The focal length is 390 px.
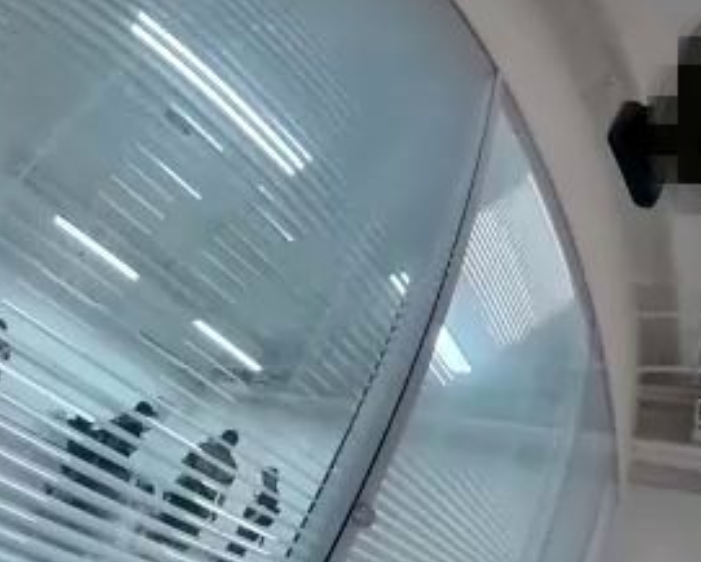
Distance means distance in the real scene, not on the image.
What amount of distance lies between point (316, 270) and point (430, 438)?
34.7 centimetres

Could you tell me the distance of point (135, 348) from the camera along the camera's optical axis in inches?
12.56

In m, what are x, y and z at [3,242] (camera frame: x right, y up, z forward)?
(-0.277, 0.053, 0.251)

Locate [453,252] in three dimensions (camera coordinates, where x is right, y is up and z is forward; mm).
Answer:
(182, 53, 737)

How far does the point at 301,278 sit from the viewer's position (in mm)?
480

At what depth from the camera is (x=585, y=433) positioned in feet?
4.814

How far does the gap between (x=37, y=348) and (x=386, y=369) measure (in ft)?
1.472

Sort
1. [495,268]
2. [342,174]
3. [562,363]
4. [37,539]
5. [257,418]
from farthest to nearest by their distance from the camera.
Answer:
[562,363]
[495,268]
[342,174]
[257,418]
[37,539]

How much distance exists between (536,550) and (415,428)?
0.911m

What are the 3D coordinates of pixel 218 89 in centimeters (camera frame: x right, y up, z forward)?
(-13.7, 22.8, 44.1)

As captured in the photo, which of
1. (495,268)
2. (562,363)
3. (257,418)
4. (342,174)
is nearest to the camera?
(257,418)

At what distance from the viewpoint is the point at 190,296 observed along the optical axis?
0.369m

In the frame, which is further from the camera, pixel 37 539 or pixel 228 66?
pixel 228 66

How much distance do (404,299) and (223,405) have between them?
33.6cm

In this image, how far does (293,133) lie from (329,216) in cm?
11.4

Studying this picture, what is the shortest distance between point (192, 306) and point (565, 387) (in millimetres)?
1255

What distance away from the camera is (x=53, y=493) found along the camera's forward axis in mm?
234

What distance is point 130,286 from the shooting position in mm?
327

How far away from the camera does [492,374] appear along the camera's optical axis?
82.2 cm

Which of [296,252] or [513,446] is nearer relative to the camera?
[296,252]

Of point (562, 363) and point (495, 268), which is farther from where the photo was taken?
point (562, 363)

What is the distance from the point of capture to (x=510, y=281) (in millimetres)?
939

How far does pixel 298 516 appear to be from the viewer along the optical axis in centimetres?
42.2
